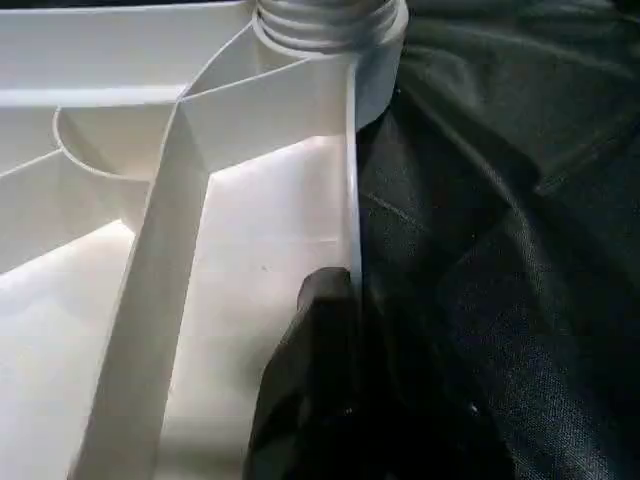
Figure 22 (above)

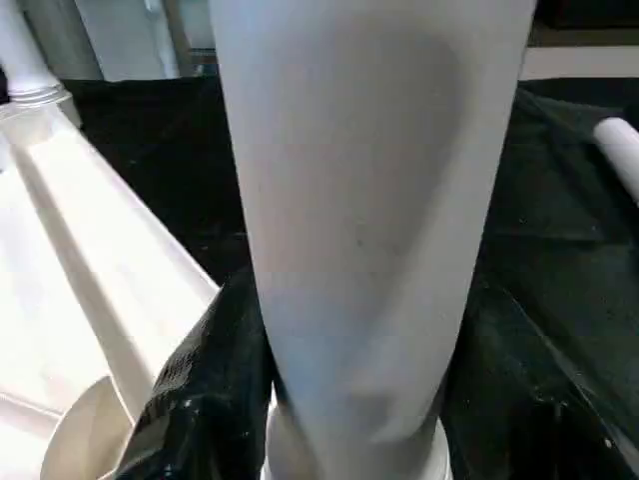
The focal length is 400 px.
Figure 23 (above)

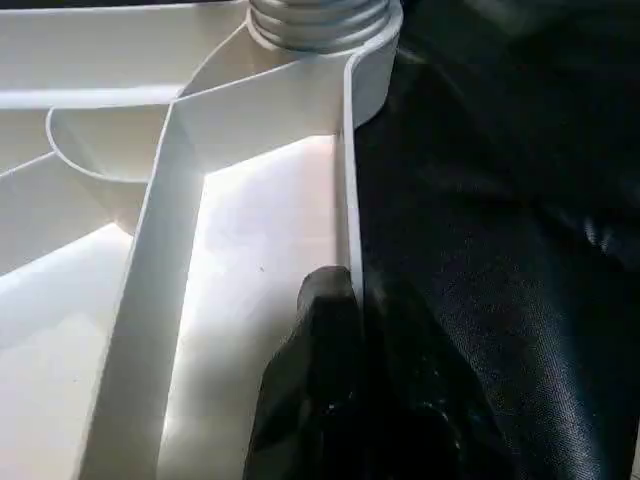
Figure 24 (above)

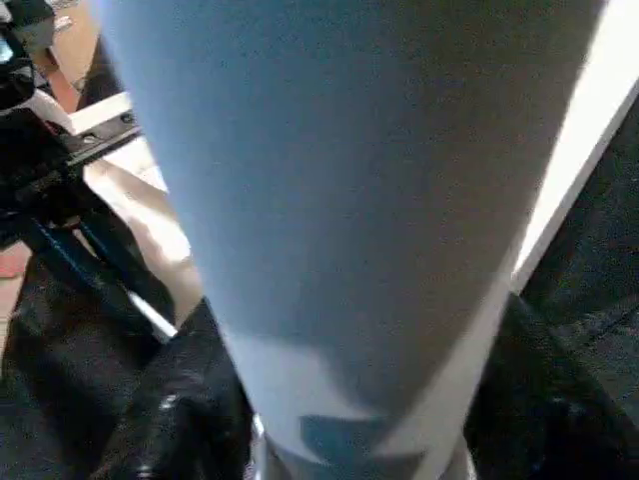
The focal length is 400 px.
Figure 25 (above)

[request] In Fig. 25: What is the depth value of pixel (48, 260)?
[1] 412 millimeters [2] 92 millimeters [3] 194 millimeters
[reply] [3]
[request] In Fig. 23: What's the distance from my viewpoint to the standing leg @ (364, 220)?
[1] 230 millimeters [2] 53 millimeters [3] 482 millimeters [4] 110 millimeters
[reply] [2]
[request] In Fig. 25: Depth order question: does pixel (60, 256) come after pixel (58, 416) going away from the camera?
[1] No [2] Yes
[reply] [2]
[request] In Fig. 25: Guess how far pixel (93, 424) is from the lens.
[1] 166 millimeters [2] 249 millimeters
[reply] [1]
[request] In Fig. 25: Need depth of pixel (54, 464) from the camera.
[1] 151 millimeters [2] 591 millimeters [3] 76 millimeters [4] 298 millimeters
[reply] [1]
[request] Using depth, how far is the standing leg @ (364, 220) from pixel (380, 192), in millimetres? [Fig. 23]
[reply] 4 millimeters
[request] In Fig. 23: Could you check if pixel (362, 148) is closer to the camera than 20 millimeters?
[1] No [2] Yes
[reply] [1]
